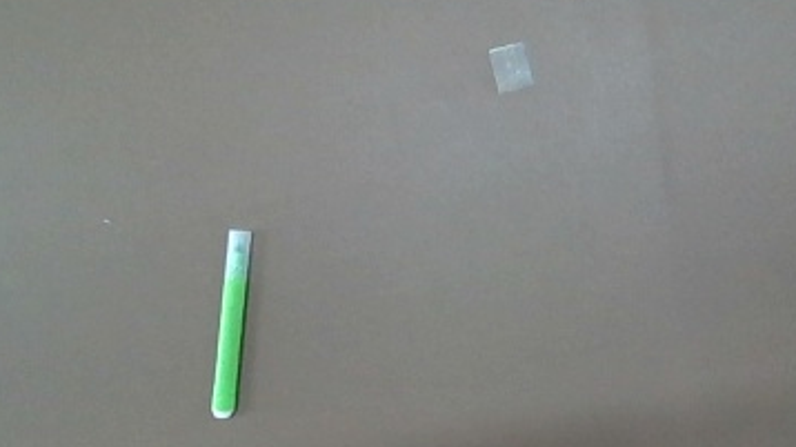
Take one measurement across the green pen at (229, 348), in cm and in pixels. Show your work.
Actual size ≈ 13.3 cm
Opposite edges: (222, 417), (242, 229)
Size in pixels = √((242 - 222)² + (417 - 229)²) = 189 px
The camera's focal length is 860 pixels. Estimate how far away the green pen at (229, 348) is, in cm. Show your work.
Distance from the camera = focal length · actual size / size in pixels = 860 · 13.3 / 189 = 60.5 cm
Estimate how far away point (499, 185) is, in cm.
58.4
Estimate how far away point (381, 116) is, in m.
0.587
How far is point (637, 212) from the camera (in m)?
0.578
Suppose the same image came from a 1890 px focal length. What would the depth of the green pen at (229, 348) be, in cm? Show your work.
Distance from the camera = focal length · actual size / size in pixels = 1890 · 13.3 / 189 = 133.0 cm
